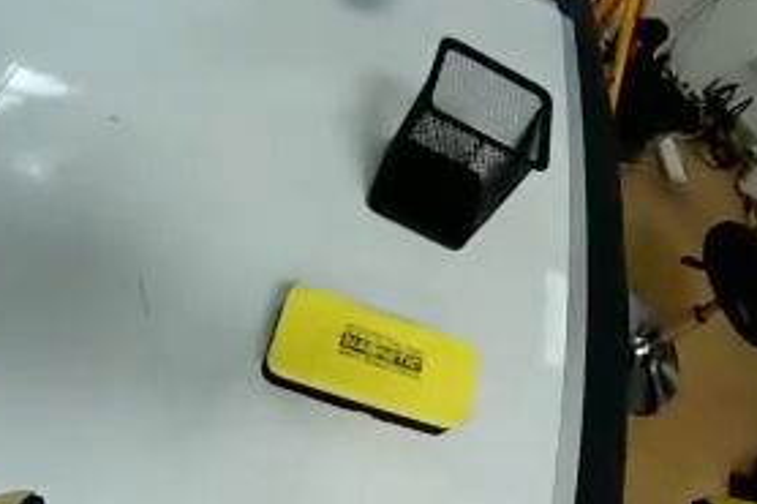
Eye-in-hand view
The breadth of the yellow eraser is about 0.052m.
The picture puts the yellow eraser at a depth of 0.286m.
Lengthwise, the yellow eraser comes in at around 0.110m.
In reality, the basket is 0.074m wide.
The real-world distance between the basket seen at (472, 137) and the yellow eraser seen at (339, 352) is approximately 0.132m.
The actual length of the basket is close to 0.120m.
